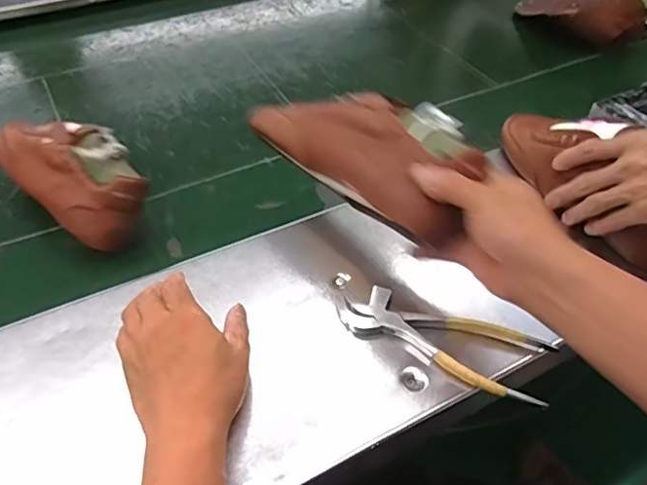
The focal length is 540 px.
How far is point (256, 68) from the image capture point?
0.888 meters

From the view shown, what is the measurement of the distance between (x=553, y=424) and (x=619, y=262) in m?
0.705

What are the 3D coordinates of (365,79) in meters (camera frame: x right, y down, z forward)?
(0.067, -0.256, 0.851)

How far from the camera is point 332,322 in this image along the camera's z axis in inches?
19.62

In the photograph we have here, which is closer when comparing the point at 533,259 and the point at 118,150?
the point at 533,259

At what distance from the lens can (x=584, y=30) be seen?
927 mm

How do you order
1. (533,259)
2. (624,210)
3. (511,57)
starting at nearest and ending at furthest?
(533,259)
(624,210)
(511,57)

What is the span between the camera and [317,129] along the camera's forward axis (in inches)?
19.03

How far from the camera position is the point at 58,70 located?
872 mm

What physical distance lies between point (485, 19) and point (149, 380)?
52.87 inches

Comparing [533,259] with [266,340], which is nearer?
[533,259]

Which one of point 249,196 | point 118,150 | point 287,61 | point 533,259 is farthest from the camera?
point 287,61

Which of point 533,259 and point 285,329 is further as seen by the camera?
point 285,329

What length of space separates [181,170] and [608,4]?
74.7cm

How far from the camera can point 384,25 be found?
934mm

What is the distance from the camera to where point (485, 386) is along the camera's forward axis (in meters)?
0.442

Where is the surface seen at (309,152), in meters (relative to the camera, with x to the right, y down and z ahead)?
(-0.013, -0.081, 0.490)

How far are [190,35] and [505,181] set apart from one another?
0.724m

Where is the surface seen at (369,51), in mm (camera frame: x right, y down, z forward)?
(76, -315, 893)

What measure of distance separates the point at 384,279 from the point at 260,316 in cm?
17.4

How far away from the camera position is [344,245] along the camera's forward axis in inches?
24.67

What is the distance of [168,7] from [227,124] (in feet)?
1.567

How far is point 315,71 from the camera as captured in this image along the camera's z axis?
87.7 centimetres
